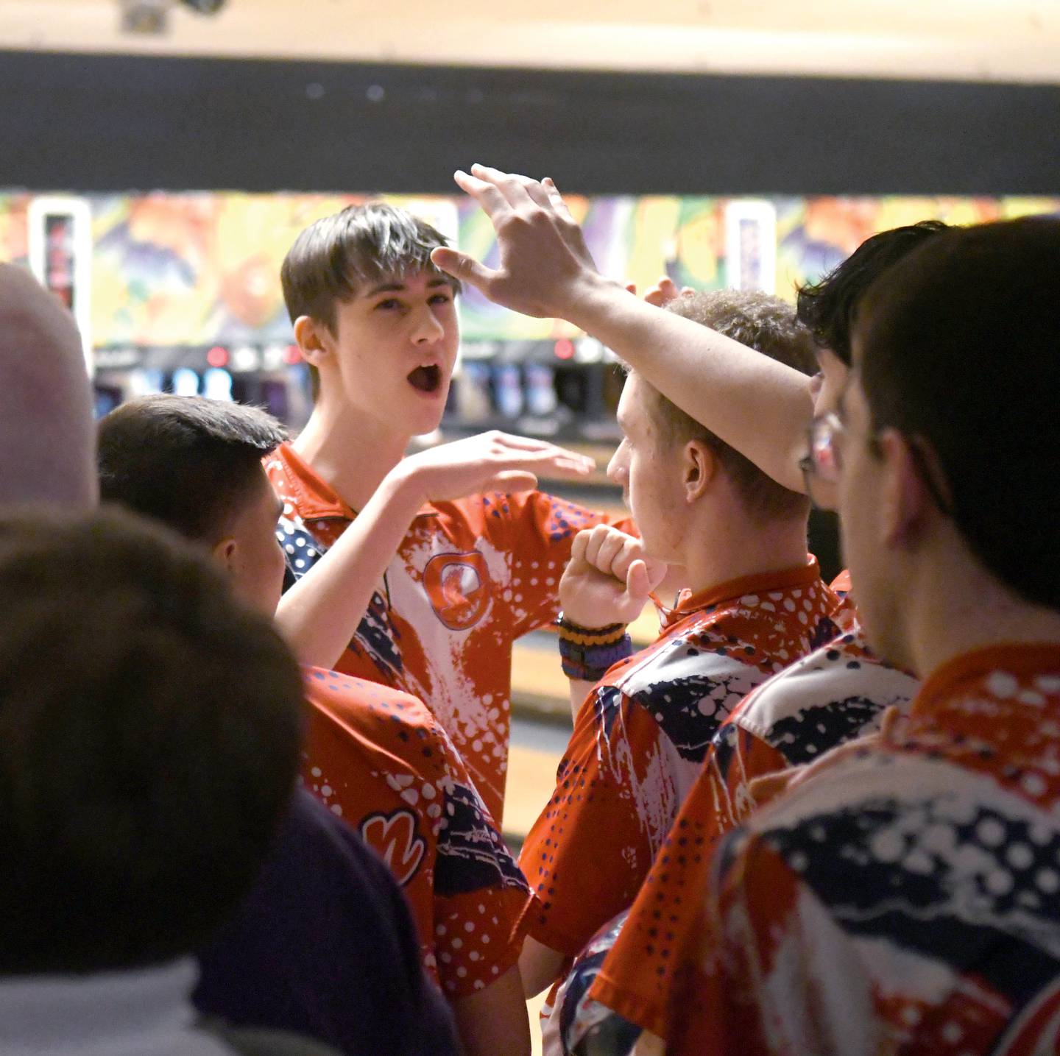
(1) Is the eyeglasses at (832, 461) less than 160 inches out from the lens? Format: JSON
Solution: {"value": true}
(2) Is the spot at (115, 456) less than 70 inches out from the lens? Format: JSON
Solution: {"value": false}
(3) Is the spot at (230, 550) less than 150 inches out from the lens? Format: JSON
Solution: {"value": true}
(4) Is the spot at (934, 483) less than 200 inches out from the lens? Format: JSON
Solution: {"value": true}
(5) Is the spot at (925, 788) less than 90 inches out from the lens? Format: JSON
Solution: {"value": true}
